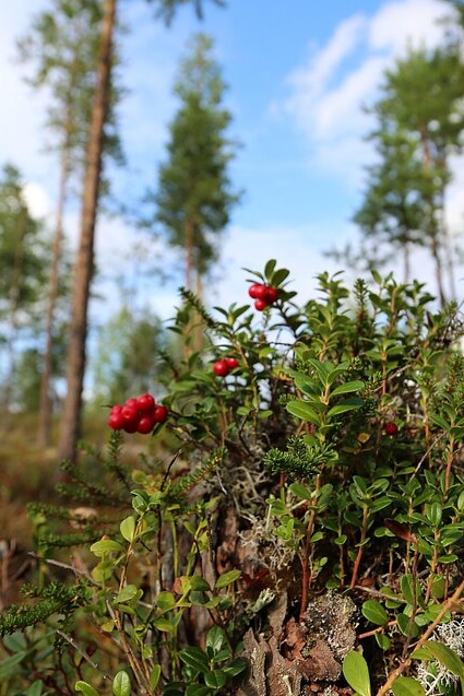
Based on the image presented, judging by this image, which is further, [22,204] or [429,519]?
[22,204]

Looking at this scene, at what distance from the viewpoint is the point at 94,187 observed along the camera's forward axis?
892 cm

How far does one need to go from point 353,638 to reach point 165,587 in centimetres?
62

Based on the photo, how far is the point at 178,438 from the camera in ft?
5.86

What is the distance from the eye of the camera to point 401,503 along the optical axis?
157 cm

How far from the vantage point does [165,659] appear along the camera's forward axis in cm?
174

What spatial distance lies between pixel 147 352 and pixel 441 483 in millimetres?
21819

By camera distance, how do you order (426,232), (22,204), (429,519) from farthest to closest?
(22,204)
(426,232)
(429,519)

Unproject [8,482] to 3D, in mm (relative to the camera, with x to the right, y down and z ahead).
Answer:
(-3182, 1902, 8454)

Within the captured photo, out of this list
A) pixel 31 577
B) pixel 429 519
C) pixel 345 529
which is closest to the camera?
pixel 429 519

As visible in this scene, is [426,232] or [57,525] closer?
[57,525]

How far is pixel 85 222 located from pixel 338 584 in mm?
8321

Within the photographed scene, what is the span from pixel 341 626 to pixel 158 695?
0.50 meters

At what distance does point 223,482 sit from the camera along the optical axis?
1781 mm

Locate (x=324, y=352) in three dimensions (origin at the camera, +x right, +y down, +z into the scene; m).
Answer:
(0.29, 0.01, 1.69)

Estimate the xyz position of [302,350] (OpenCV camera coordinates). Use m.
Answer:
(0.21, 0.00, 1.61)

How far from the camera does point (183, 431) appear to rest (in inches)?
73.1

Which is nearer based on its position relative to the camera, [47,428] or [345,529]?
[345,529]

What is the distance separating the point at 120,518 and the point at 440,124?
40.6 feet

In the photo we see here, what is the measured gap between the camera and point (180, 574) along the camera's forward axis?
5.90 ft

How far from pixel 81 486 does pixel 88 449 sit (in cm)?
19

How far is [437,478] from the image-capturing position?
1.49 m

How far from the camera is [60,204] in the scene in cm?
1918
